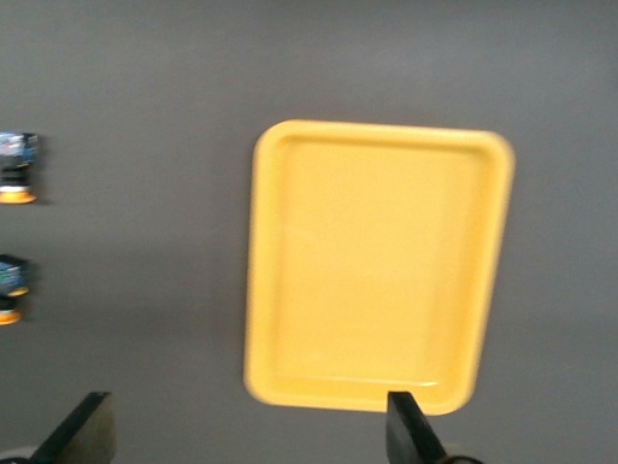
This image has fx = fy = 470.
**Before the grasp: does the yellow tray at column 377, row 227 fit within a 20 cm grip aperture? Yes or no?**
no

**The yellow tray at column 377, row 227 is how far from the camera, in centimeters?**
52.9

